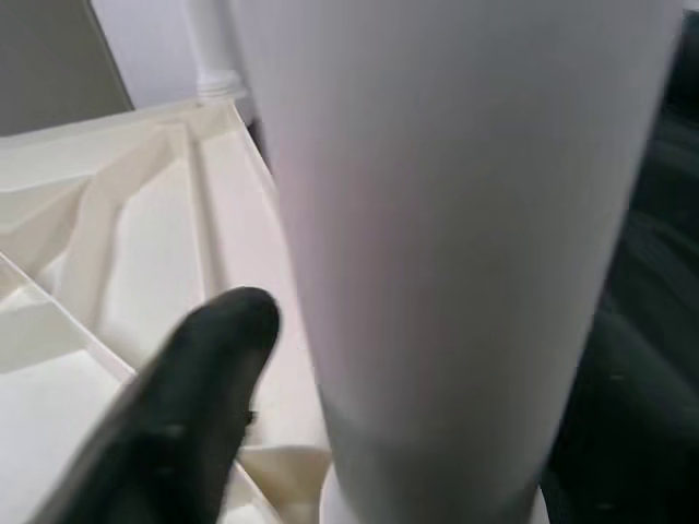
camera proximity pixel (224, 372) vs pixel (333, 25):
pixel (333, 25)
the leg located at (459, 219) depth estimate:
4.9 centimeters
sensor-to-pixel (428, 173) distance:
4.7 centimeters
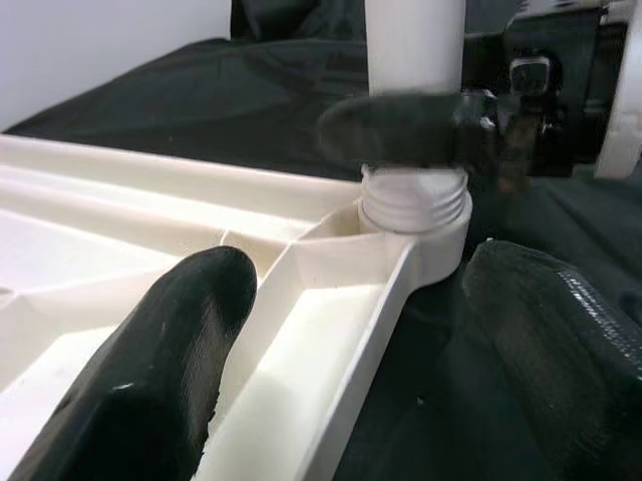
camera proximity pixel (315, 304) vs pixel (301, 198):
pixel (315, 304)
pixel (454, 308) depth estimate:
19.7 centimeters
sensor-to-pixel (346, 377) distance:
14.2 centimeters
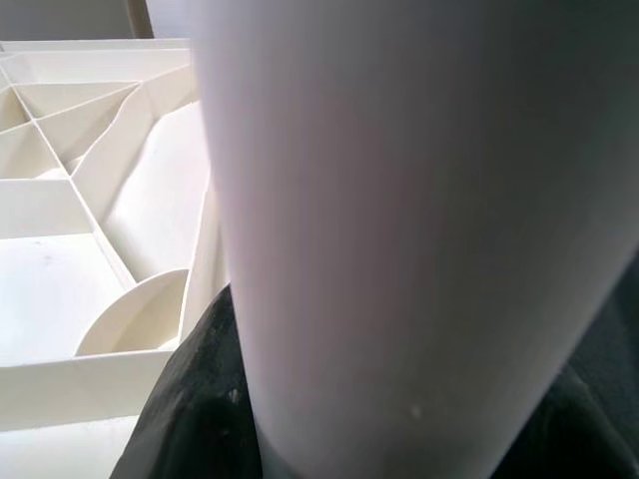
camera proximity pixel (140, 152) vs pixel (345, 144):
pixel (345, 144)
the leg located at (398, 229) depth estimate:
4.8 centimeters
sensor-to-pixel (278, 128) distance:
4.8 centimeters
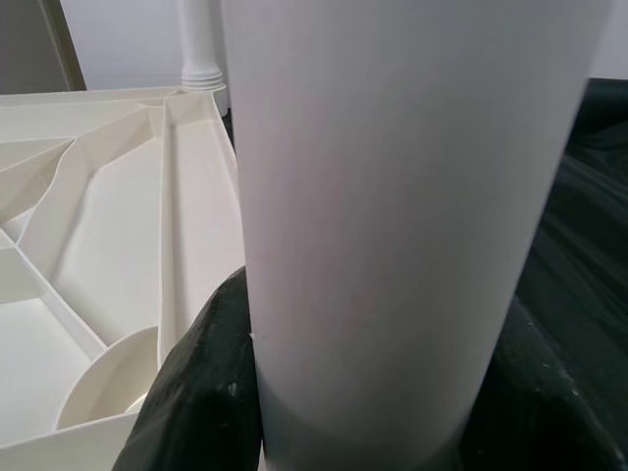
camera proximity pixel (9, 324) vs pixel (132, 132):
pixel (9, 324)
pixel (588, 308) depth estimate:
19.2 centimeters
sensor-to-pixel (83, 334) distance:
15.3 centimeters
